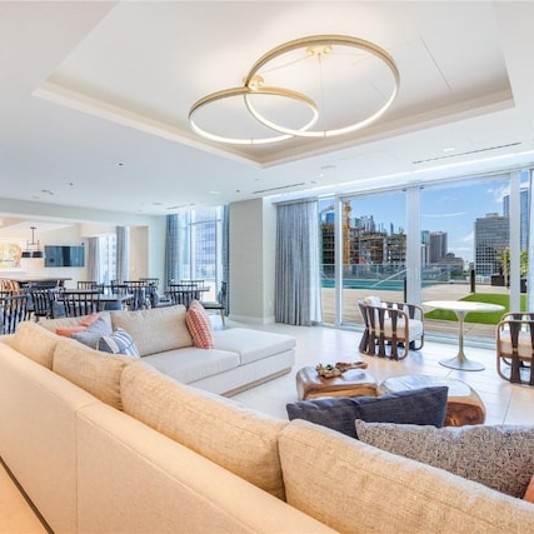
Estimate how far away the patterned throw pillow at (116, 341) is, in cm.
259.1
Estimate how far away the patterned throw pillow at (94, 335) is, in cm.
270.5
